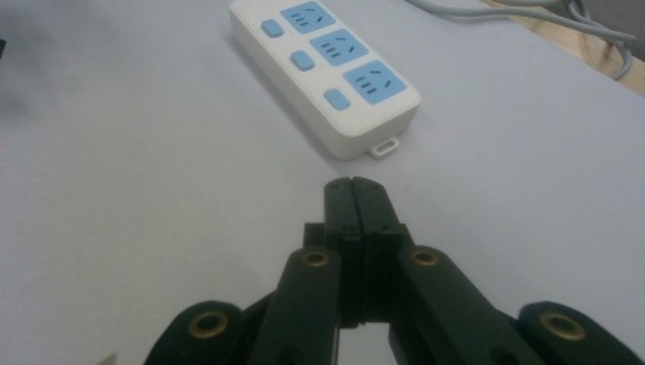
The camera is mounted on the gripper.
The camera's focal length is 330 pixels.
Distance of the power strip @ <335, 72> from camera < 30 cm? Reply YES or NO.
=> YES
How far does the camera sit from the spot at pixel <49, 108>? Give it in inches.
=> Approximately 9.2 in
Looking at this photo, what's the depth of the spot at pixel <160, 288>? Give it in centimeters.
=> Approximately 17.8 cm
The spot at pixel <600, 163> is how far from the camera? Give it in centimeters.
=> Approximately 24.9 cm
